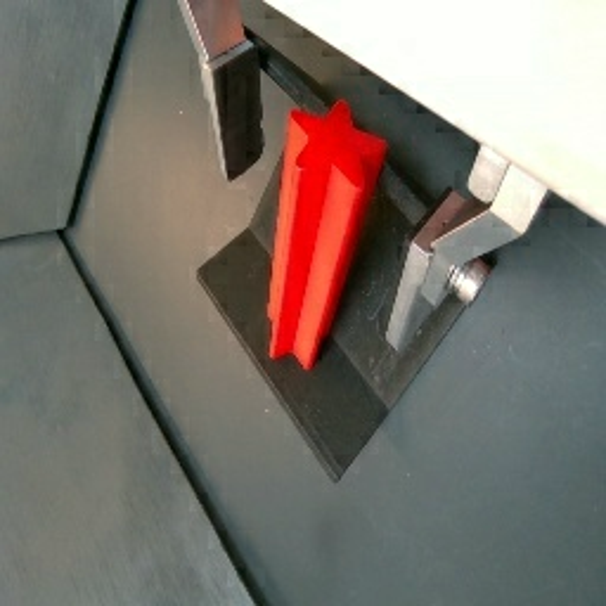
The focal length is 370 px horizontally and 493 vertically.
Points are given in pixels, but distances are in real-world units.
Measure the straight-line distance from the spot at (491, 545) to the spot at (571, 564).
3.2 cm
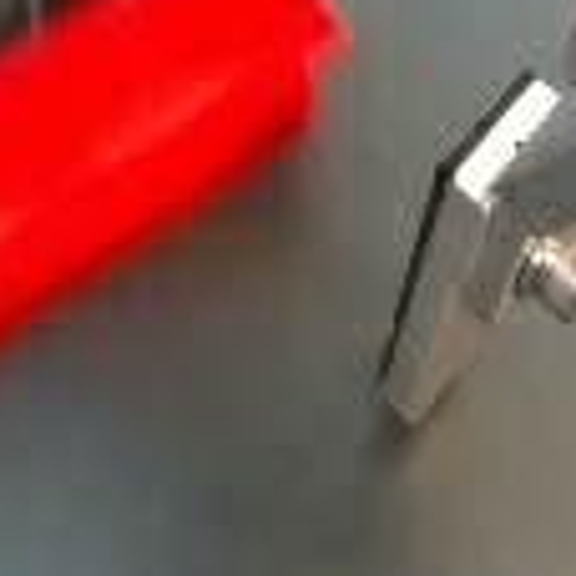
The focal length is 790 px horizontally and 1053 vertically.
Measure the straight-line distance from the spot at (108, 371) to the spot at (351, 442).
4.4 cm
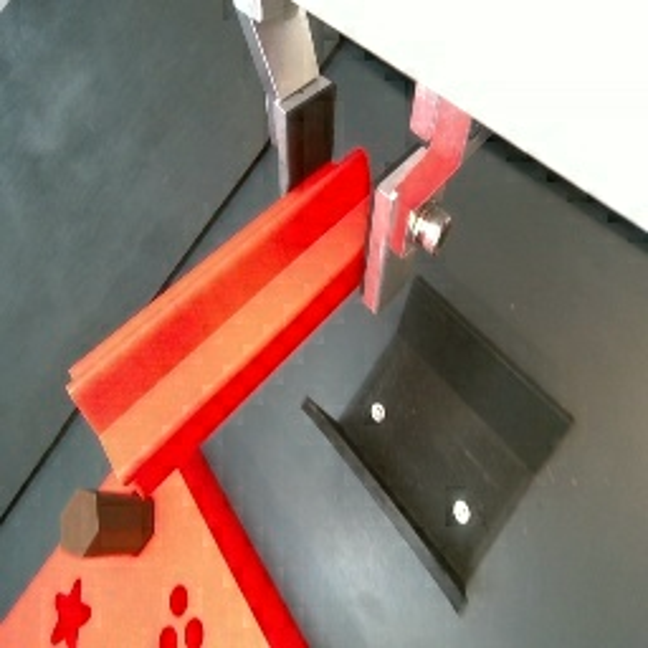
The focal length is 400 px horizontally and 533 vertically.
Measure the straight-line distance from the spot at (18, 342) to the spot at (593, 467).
47.9 cm
